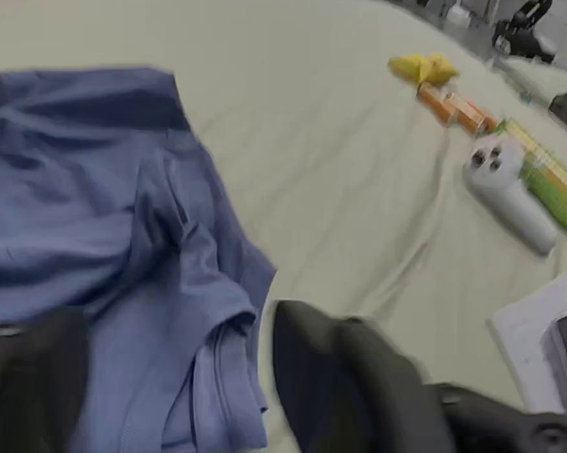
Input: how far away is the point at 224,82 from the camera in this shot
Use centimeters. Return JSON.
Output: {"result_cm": 39.8}
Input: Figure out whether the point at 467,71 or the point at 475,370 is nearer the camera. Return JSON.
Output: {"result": "point at 475,370"}
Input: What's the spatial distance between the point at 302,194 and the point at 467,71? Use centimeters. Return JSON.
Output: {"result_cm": 54.3}
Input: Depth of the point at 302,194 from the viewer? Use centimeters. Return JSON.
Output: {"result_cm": 29.9}
